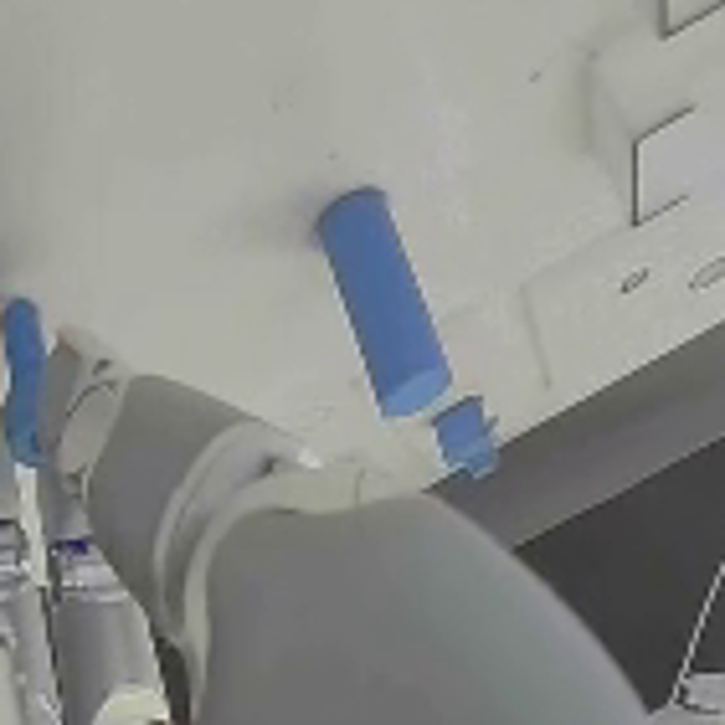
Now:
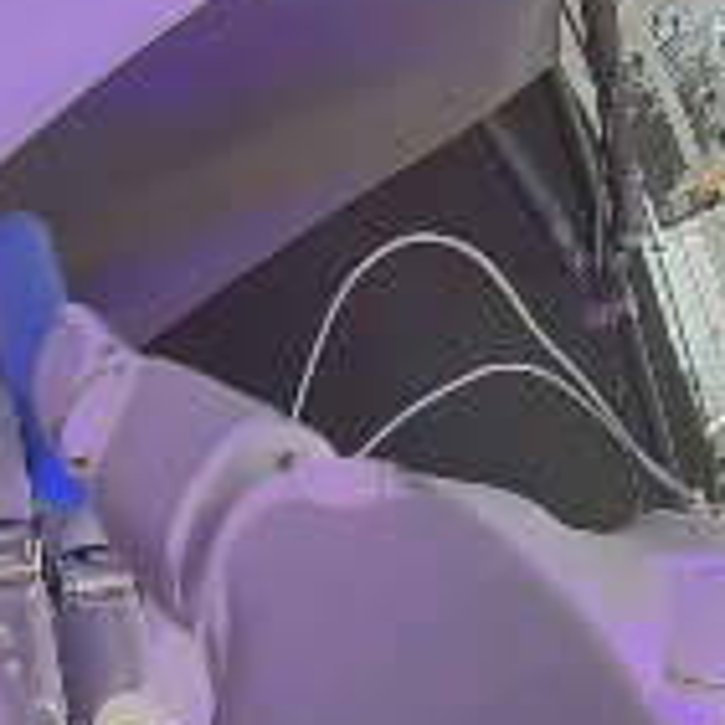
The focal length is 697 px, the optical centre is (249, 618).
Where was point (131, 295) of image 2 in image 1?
[534, 515]
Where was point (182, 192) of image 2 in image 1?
[609, 448]
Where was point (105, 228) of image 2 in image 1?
[555, 469]
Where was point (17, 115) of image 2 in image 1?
[569, 402]
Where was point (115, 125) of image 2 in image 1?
[606, 408]
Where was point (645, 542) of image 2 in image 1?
out of view
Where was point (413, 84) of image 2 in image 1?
out of view
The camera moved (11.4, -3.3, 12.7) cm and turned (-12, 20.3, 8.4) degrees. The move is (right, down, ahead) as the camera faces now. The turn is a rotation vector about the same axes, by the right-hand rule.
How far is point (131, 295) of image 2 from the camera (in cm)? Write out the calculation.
Match in image 1: (534, 515)
Lens distortion: too large to triangulate
Depth by eye ≈ 53.0 cm
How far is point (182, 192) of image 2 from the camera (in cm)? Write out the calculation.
Match in image 1: (609, 448)
Lens distortion: too large to triangulate
Depth by eye ≈ 39.9 cm
